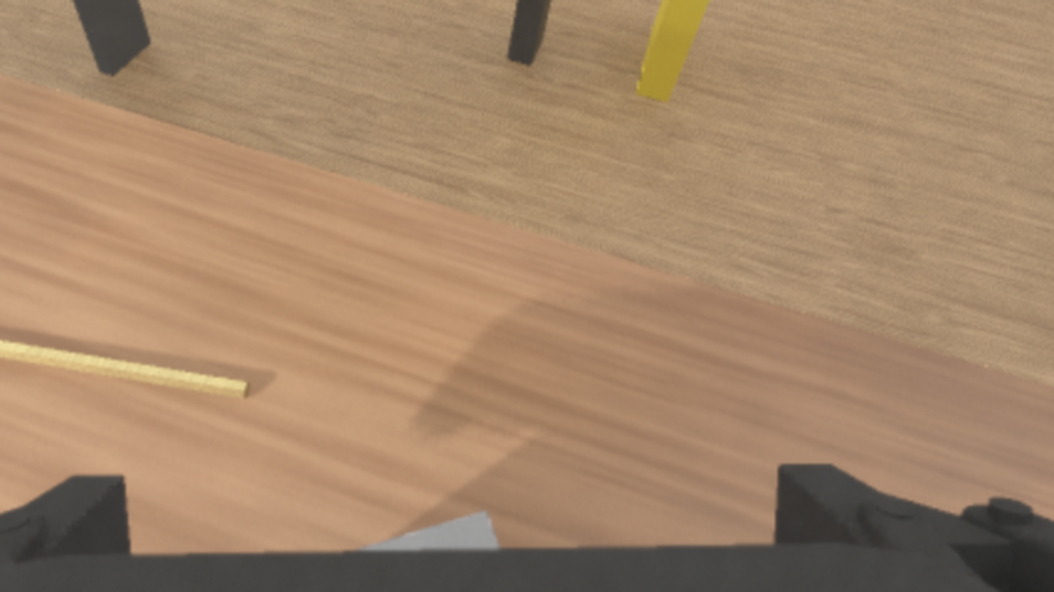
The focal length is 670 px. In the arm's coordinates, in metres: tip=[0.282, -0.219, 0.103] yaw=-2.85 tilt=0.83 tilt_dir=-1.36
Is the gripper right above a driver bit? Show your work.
Driver bit: pixel (102, 366)
Spot straight below the gripper: (449, 521)
Error right in the picture ≈ -0.082 m
Error up in the picture ≈ 0.048 m
Picture right, in the arm's axes = (cos(yaw), sin(yaw)) = (cos(-2.85), sin(-2.85)) = (-0.958, -0.287)
Picture up, in the arm's axes = (-sin(yaw), cos(yaw)) = (0.287, -0.958)
Move = error right × picture right + error up × picture up = -0.082 × (-0.958, -0.287) + 0.048 × (0.287, -0.958) = (0.092, -0.022) m
Target = tip + move = (0.282, -0.219) + (0.092, -0.022) = (0.374, -0.241) m
Length of the move = √(0.092² + (-0.022)²) = 0.095 m
Lined up (within 0.02 m)? 0.095 ≥ 0.02, so no
